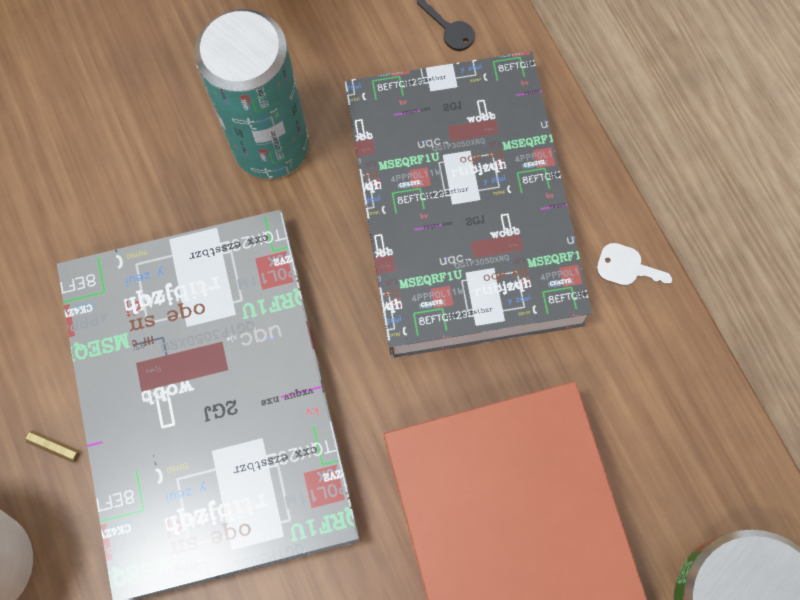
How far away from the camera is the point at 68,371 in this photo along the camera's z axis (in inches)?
27.05

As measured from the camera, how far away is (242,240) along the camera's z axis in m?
0.682

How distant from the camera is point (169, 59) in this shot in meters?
0.751

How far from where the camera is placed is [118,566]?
62.5 centimetres

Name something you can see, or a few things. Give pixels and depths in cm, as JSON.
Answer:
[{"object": "can", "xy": [253, 91], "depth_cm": 60.1}, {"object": "key", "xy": [452, 29], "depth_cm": 75.0}]

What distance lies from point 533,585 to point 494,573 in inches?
0.91

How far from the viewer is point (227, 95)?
0.606 m

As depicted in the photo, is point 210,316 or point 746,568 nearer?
point 746,568

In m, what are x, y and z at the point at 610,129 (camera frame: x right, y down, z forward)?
(0.282, -0.229, 1.416)

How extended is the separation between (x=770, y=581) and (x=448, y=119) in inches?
13.68

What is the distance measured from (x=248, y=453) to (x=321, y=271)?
0.134 metres

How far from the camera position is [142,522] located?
0.632 meters

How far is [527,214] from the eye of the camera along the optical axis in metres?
0.680

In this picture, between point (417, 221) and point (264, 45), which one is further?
point (417, 221)

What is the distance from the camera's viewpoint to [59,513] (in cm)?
66.1

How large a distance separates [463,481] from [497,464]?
0.023 m

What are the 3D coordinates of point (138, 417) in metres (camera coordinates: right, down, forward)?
(-0.161, 0.072, 0.650)

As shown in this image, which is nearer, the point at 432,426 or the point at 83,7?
the point at 432,426
